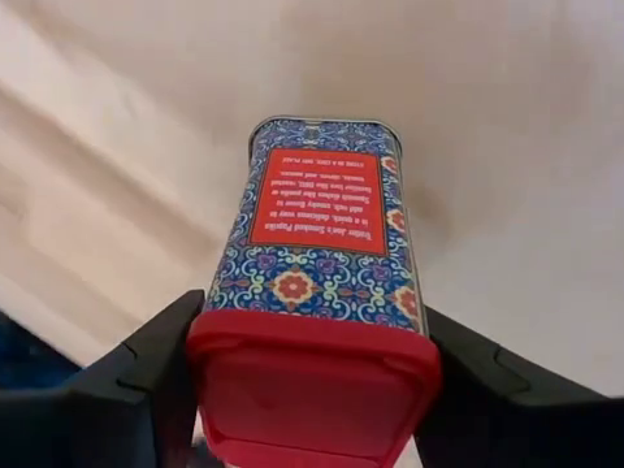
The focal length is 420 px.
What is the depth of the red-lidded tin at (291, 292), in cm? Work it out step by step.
Physical size ≈ 3.8 cm
Endpoints: (209, 292), (419, 292)
Apparent size = 419 − 209 = 210 px
Distance = focal length × physical size ÷ apparent size = 420 × 3.8 ÷ 210 = 7.6 cm
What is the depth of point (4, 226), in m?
0.255
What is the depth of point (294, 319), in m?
0.069
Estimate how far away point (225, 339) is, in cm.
6.8
